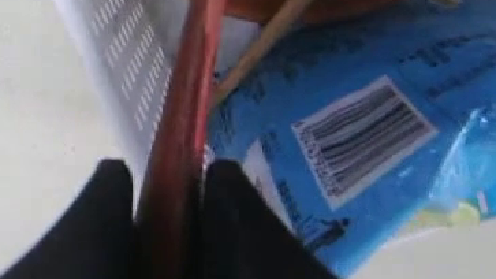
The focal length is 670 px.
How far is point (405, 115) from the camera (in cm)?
15.3
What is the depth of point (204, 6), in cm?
12.0
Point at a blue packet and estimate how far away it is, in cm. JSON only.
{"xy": [442, 101], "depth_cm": 14.8}
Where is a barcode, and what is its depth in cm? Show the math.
Location: (353, 141)
Opposite edges: (311, 169), (417, 110)
Span in the image = sqrt((417 - 311)^2 + (169 - 110)^2) = 121 px
Real span ≈ 2.7 cm
Depth = focal length * real span / span in the image = 670 * 2.7 / 121 = 15.0 cm
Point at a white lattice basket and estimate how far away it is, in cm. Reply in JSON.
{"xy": [122, 19], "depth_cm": 21.8}
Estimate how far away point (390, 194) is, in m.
0.138
